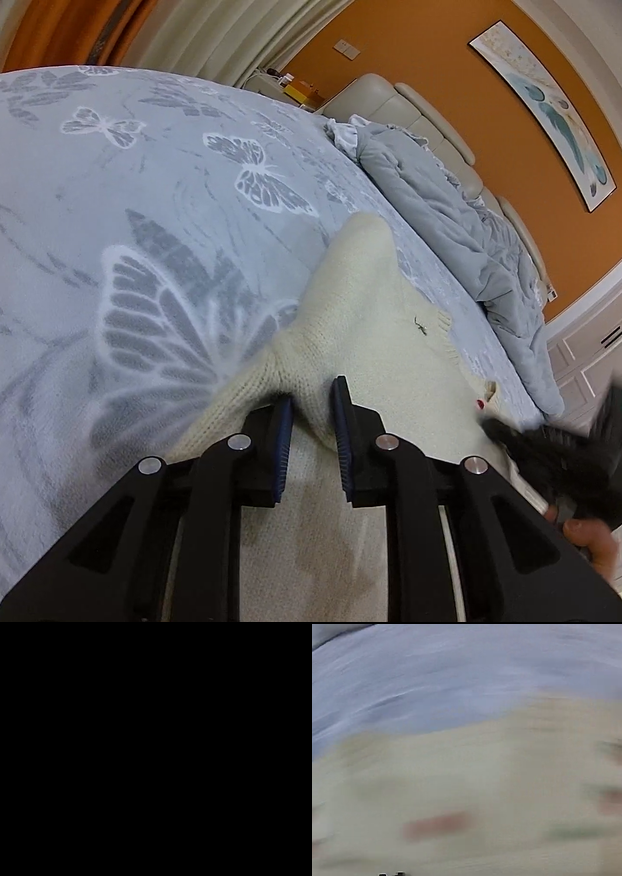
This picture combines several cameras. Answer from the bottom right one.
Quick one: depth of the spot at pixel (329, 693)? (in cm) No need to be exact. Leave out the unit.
37
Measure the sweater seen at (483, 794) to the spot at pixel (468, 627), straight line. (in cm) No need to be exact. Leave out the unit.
31
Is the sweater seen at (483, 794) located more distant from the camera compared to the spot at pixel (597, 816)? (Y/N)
Y
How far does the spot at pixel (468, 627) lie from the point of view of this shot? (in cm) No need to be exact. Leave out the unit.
38
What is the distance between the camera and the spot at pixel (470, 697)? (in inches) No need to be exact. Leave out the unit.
10
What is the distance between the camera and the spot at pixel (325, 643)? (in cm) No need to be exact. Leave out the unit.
65
